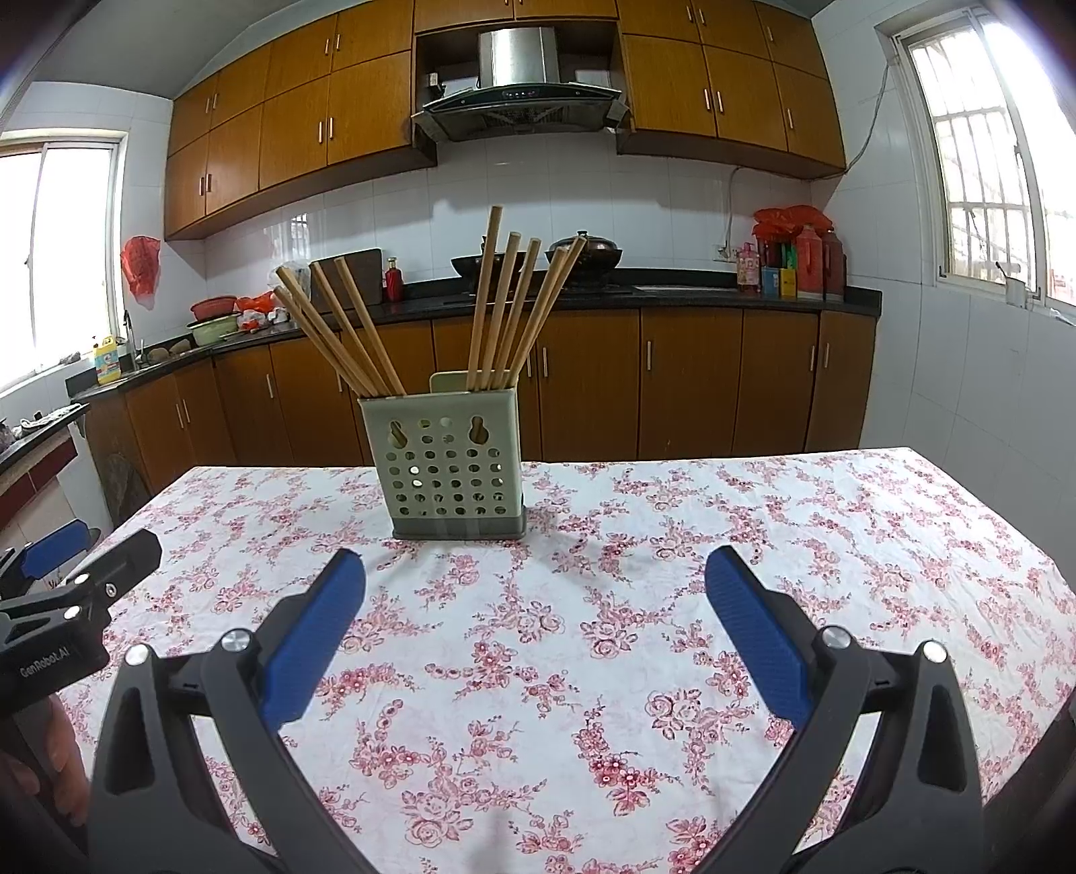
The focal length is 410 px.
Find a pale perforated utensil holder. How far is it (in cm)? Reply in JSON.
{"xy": [446, 447], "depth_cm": 33.5}
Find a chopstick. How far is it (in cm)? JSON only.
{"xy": [476, 341], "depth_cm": 28.2}
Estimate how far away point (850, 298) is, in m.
1.480
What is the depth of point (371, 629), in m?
0.266
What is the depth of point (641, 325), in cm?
141.2
